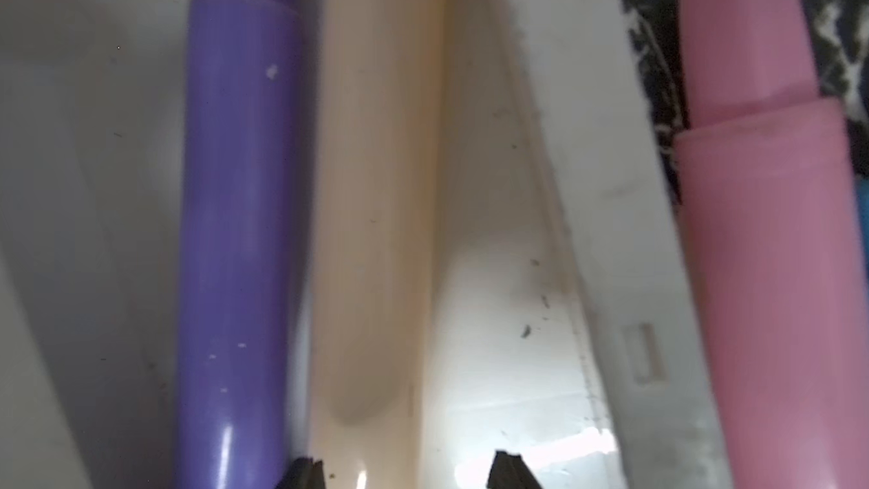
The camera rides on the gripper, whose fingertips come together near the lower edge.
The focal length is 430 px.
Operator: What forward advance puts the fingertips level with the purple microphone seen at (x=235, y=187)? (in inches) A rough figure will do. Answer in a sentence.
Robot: The purple microphone seen at (x=235, y=187) lies ahead of the gripper tips, along the gripper axis, by 2 inches.
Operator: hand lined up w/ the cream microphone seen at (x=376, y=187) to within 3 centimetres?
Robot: No
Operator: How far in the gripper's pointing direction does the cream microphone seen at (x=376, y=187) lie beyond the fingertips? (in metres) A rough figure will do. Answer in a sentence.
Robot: The forward offset of the cream microphone seen at (x=376, y=187) from the gripper's fingertips along the approach axis is 0.03 metres.
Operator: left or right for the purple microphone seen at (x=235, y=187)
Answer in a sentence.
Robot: Horizontally, the purple microphone seen at (x=235, y=187) is offset from the gripper to the left.
